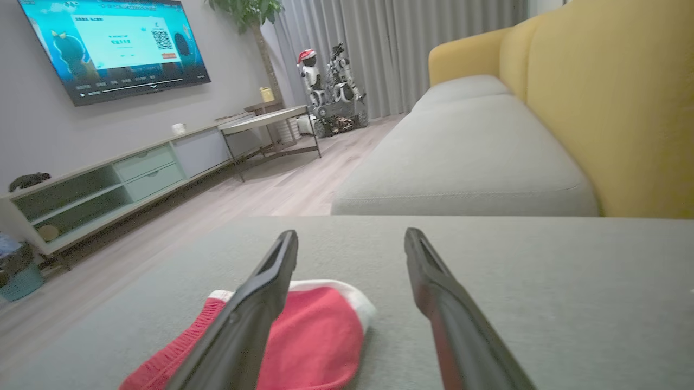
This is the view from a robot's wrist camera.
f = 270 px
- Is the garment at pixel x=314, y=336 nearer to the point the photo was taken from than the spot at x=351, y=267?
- yes
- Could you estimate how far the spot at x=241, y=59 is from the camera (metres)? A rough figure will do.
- around 3.08 metres
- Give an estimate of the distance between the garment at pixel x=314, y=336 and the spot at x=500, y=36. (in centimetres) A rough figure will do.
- around 280 centimetres
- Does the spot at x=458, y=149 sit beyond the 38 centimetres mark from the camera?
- yes
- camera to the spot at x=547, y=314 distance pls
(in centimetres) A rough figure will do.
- around 21 centimetres
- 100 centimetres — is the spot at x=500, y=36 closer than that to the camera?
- no
